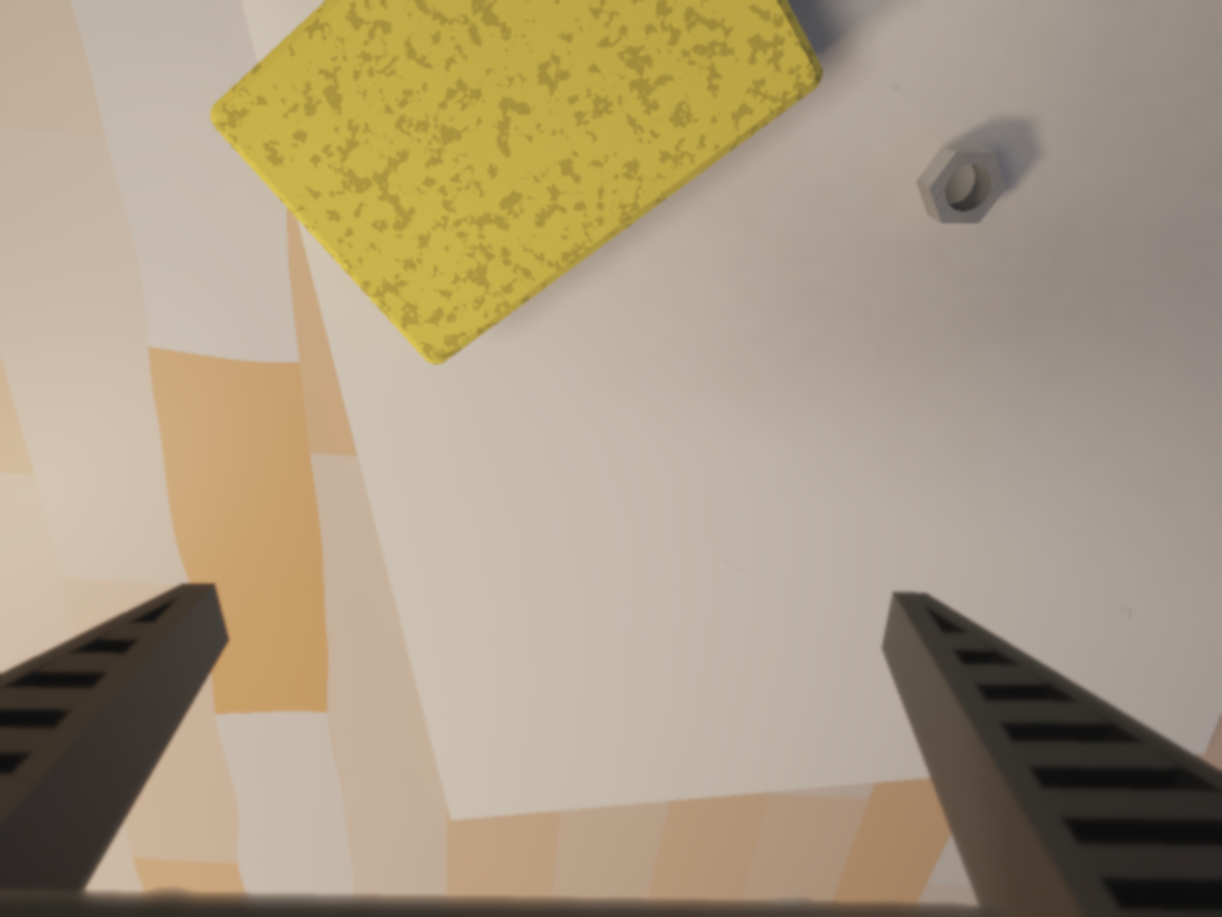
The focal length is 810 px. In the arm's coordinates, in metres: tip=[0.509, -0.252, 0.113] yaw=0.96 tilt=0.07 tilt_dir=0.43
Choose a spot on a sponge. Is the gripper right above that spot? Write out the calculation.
Sponge: pixel (501, 136)
Spot straight below the gripper: (561, 295)
Gap right in the picture: about -0.011 m
Gap up in the picture: about 0.041 m
Picture right, in the arm's axes = (cos(yaw), sin(yaw)) = (cos(0.96), sin(0.96)) = (0.574, 0.819)
Picture up, in the arm's axes = (-sin(yaw), cos(yaw)) = (-0.819, 0.574)
Move = gap right * picture right + gap up * picture up = -0.011 * (0.574, 0.819) + 0.041 * (-0.819, 0.574) = (-0.040, 0.015) m
Goal = tip + move = (0.509, -0.252) + (-0.040, 0.015) = (0.469, -0.237) m
Distance to move = sqrt((-0.040)^2 + 0.015^2) = 0.043 m
Lined up (within 0.02 m)? 0.043 >= 0.02, so no
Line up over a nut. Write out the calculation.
Nut: pixel (974, 199)
Spot straight below the gripper: (561, 295)
Gap right in the picture: about 0.099 m
Gap up in the picture: about 0.024 m
Picture right, in the arm's axes = (cos(yaw), sin(yaw)) = (cos(0.96), sin(0.96)) = (0.574, 0.819)
Picture up, in the arm's axes = (-sin(yaw), cos(yaw)) = (-0.819, 0.574)
Move = gap right * picture right + gap up * picture up = 0.099 * (0.574, 0.819) + 0.024 * (-0.819, 0.574) = (0.037, 0.095) m
Goal = tip + move = (0.509, -0.252) + (0.037, 0.095) = (0.546, -0.157) m
Distance to move = sqrt(0.037^2 + 0.095^2) = 0.102 m
Lined up before the move (within 0.02 m)? 0.102 >= 0.02, so no
